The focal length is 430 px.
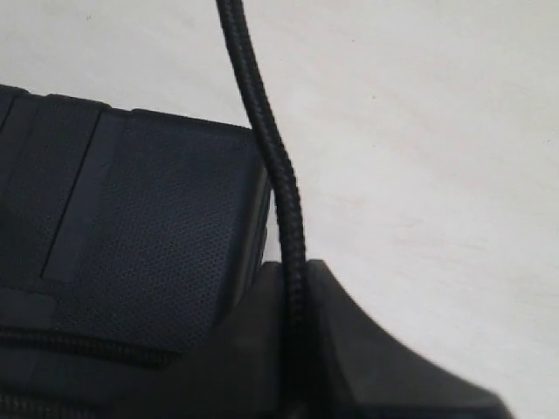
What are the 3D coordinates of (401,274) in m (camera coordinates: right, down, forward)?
(0.066, 0.044, 0.233)

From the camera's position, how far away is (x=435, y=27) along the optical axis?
29.5 centimetres

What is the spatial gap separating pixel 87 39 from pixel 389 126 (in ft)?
0.654

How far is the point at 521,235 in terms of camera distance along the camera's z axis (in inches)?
9.60

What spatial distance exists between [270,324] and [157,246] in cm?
9.0

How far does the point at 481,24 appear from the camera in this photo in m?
0.298

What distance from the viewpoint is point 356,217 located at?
0.244 metres

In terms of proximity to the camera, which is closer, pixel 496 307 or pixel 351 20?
pixel 496 307

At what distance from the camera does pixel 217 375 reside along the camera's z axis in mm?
62

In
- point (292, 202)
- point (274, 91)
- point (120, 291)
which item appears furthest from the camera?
point (274, 91)

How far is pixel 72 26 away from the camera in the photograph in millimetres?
282

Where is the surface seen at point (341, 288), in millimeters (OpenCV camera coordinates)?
(14, 21, 97)

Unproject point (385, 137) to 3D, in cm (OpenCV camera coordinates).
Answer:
(6.5, -3.4, 26.3)

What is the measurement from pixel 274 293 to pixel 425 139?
0.656 feet

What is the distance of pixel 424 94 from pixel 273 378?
25.0 cm

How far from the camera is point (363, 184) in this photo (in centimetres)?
25.1

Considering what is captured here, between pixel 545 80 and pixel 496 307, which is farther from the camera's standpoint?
pixel 545 80

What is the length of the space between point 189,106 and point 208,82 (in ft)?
0.069

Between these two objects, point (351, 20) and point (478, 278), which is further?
point (351, 20)

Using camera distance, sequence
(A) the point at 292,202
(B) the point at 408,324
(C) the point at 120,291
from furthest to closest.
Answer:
1. (B) the point at 408,324
2. (C) the point at 120,291
3. (A) the point at 292,202

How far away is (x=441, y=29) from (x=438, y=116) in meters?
0.069

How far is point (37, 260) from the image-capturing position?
157 millimetres

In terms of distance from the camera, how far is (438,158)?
0.259m
